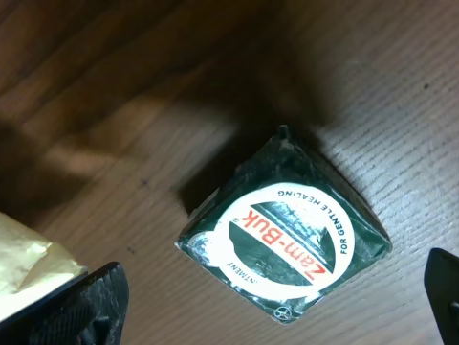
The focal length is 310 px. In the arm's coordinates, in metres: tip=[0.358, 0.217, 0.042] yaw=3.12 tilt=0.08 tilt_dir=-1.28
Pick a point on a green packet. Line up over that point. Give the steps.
Green packet: at (283, 234)
Spot straight below the gripper: (270, 239)
Gap right in the picture ≈ 0.005 m
Gap up in the picture ≈ 0.002 m
Picture right, in the arm's axes = (cos(yaw), sin(yaw)) = (cos(3.12), sin(3.12)) = (-1.000, 0.022)
Picture up, in the arm's axes = (-sin(yaw), cos(yaw)) = (-0.022, -1.000)
Move = gap right × picture right + gap up × picture up = 0.005 × (-1.000, 0.022) + 0.002 × (-0.022, -1.000) = (-0.005, -0.002) m
Goal = tip + move = (0.358, 0.217) + (-0.005, -0.002) = (0.353, 0.215) m
Length of the move = √((-0.005)² + (-0.002)²) = 0.005 m
Lined up before moving (within 0.02 m)? 0.005 < 0.02, so yes
